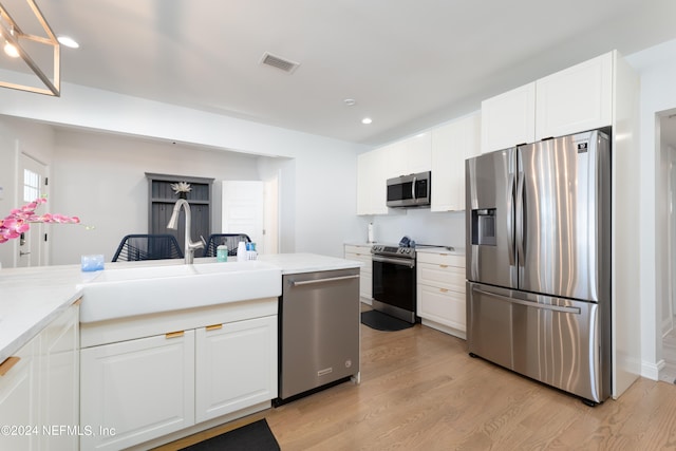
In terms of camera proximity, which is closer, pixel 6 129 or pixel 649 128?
pixel 649 128

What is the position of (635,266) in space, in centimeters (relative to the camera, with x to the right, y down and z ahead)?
(233, 32, 224)

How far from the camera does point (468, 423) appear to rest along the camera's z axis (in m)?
1.77

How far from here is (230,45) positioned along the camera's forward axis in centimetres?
225

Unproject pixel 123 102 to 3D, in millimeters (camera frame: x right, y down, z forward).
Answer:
(-2300, -1311, 3059)

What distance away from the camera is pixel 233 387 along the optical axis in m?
1.71

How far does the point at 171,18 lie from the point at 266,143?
2.09 meters

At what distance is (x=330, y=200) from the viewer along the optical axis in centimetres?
466

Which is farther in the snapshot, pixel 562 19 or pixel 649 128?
pixel 649 128

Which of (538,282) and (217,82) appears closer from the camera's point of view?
(538,282)

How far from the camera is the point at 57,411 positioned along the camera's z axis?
106 centimetres

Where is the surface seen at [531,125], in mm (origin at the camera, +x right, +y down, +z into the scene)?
(1573, -814, 2320)

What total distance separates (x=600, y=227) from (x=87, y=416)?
3123 mm

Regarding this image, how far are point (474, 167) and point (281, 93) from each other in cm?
210

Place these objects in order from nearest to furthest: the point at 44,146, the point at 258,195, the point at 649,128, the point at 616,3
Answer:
the point at 616,3 < the point at 649,128 < the point at 44,146 < the point at 258,195

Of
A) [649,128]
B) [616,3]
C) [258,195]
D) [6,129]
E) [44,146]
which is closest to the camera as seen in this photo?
[616,3]

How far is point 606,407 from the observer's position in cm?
191

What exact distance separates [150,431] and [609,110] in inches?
134

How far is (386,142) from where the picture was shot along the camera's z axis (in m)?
4.97

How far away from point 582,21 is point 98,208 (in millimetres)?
5788

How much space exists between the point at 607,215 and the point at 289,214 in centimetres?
358

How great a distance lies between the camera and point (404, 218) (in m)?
4.53

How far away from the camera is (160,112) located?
128 inches
